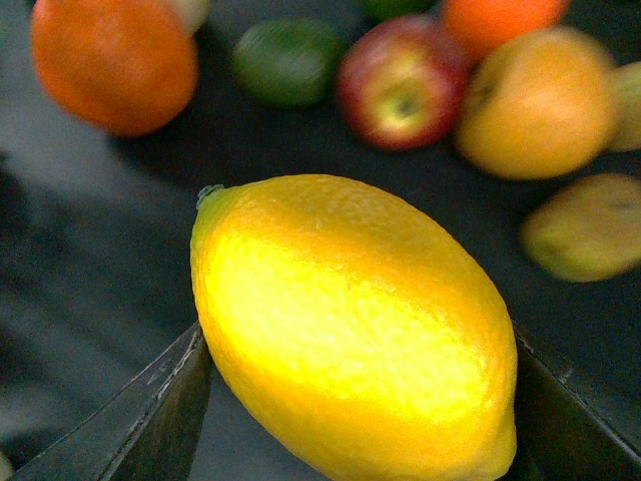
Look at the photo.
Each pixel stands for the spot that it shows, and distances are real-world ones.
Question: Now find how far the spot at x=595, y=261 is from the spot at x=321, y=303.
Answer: About 8.5 inches

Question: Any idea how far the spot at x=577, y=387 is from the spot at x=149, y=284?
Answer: About 9.0 inches

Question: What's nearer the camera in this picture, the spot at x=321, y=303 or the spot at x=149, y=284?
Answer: The spot at x=321, y=303

